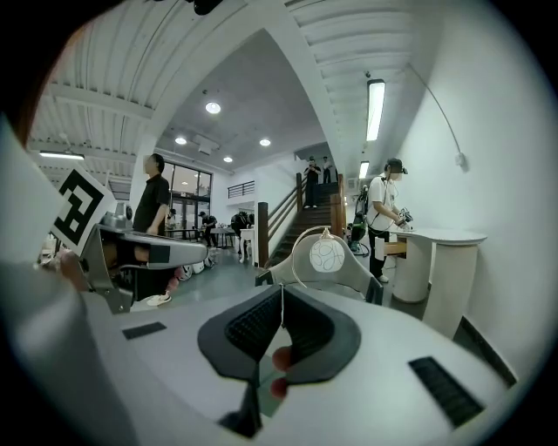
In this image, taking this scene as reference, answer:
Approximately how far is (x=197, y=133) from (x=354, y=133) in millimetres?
5848

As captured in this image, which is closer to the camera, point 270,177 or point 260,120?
point 270,177

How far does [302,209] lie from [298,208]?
0.413 feet

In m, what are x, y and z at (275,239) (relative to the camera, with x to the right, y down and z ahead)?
(-0.139, 0.386, 2.882)

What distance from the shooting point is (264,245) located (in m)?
2.457

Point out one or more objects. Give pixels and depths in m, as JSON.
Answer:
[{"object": "lamp", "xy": [328, 255], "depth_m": 0.427}]

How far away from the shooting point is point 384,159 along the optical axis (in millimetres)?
2699

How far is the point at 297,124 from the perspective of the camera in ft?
14.844

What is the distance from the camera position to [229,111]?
3.676 metres

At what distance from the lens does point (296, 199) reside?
4.111 meters

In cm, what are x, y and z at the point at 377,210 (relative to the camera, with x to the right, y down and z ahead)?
(105.7, -12.5, 127.6)

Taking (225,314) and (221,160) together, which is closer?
(225,314)

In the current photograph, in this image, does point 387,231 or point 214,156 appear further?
point 214,156

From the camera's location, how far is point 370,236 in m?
1.391

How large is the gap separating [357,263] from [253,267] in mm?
2228

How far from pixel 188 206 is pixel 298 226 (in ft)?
18.811

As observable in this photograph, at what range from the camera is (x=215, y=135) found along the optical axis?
15.603 ft

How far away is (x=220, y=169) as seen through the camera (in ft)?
23.252
